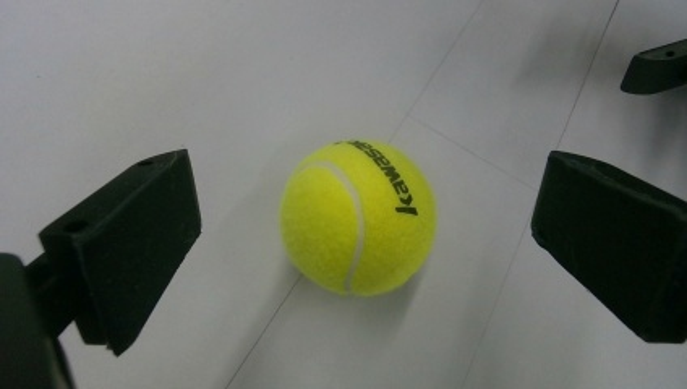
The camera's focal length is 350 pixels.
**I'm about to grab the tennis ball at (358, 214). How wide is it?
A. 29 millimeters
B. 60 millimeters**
B. 60 millimeters

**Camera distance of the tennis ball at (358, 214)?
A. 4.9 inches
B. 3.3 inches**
A. 4.9 inches

